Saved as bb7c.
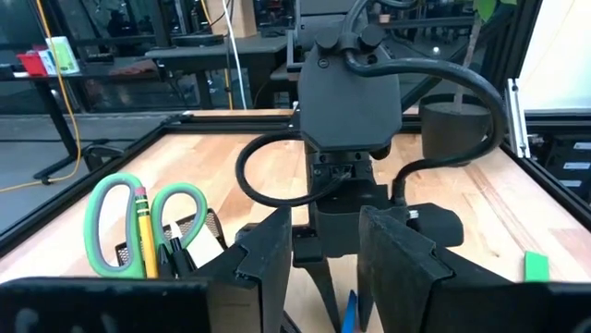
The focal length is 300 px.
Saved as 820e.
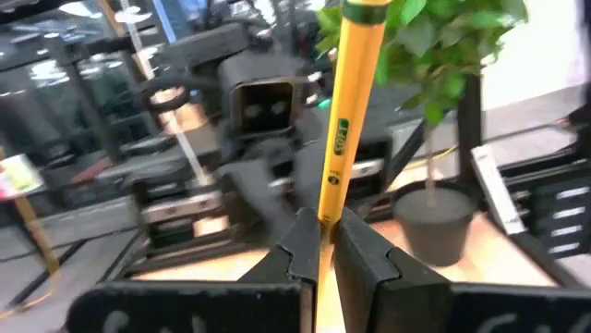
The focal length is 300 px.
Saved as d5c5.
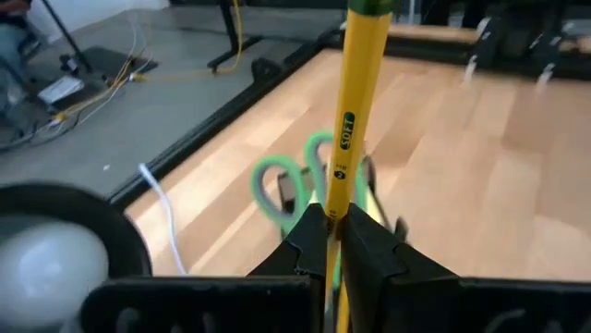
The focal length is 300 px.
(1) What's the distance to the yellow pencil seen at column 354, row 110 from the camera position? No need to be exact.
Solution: It's roughly 7 centimetres from the lens.
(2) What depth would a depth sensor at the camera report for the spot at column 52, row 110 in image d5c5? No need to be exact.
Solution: Somewhere near 259 centimetres.
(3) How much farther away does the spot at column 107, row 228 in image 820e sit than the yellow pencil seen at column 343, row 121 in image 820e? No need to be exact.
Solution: The spot at column 107, row 228 in image 820e sits 293 centimetres further back.
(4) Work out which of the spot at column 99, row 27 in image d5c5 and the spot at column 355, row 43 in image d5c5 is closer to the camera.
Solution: The spot at column 355, row 43 in image d5c5 is the nearer one.
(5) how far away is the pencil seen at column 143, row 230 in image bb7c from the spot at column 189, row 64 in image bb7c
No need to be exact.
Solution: I'd say 94 centimetres.
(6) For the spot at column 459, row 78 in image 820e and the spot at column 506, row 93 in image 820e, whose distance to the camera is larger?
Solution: It would be the spot at column 506, row 93 in image 820e.
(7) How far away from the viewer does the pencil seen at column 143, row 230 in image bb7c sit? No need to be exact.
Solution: Maybe 20 centimetres.
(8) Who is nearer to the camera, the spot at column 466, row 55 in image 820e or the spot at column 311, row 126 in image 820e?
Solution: The closer one is the spot at column 311, row 126 in image 820e.
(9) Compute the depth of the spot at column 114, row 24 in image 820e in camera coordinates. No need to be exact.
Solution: I'd estimate 273 centimetres.
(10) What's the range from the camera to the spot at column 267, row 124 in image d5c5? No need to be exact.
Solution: Looks like 50 centimetres.
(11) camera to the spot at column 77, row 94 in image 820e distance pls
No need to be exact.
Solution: That's 91 centimetres.
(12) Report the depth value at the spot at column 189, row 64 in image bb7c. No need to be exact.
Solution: It's 101 centimetres away.
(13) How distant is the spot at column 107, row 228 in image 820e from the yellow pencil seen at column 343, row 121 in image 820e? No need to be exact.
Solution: About 356 centimetres, straight-line.
